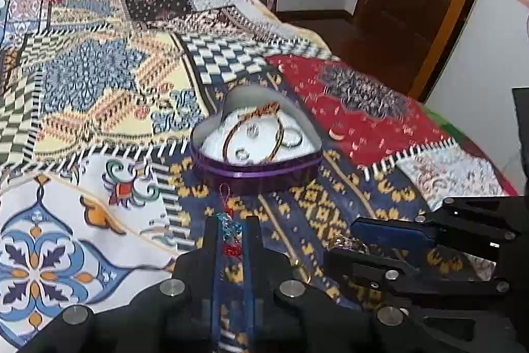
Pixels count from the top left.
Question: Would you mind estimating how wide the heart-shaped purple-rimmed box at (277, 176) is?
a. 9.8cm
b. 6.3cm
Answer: a

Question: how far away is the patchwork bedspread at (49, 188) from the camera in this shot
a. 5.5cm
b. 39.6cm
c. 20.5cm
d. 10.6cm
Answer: c

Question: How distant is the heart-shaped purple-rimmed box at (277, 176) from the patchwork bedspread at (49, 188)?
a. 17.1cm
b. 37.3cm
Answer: a

